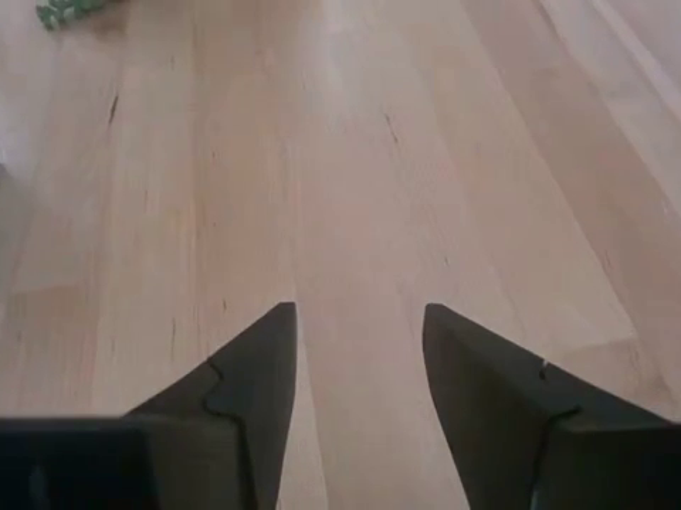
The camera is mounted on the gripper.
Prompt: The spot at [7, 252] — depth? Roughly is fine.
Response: 23 cm

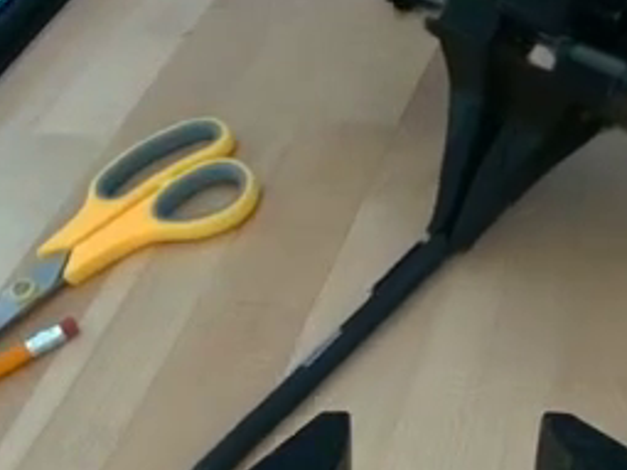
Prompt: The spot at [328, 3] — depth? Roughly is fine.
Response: 45 cm

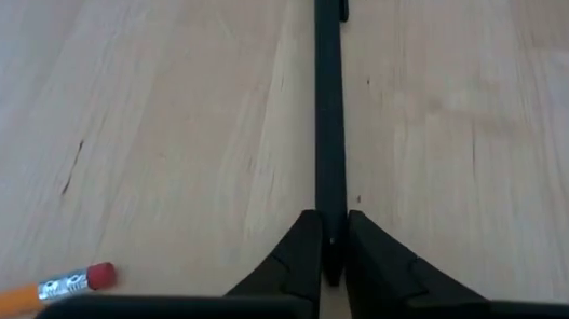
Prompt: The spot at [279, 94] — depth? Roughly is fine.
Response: 12 cm

